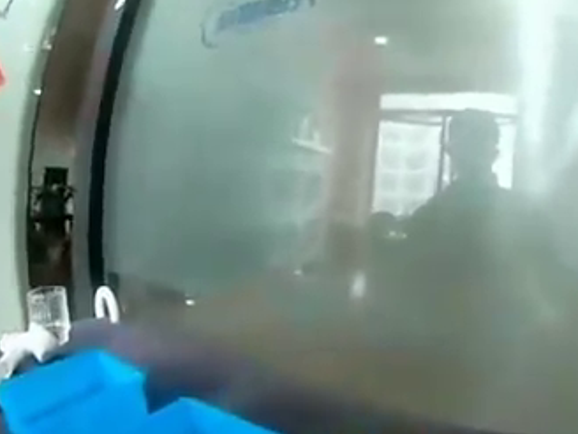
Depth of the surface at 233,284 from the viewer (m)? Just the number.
0.540
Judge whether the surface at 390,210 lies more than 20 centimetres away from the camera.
Yes
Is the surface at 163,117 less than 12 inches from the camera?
No
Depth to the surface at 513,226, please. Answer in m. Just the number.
0.319
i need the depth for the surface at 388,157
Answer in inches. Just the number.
15.6
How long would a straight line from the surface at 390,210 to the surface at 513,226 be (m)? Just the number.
0.134
